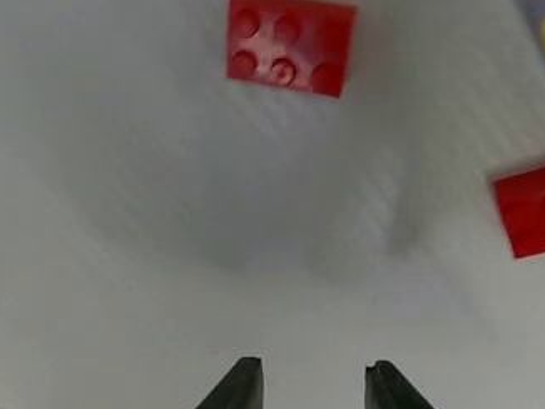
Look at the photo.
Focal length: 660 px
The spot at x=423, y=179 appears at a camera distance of 14.7 centimetres.
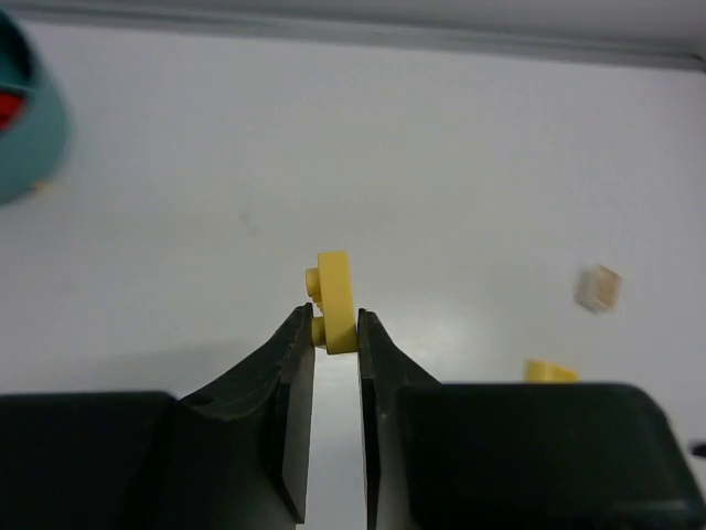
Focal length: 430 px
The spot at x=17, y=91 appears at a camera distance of 31.8 centimetres.
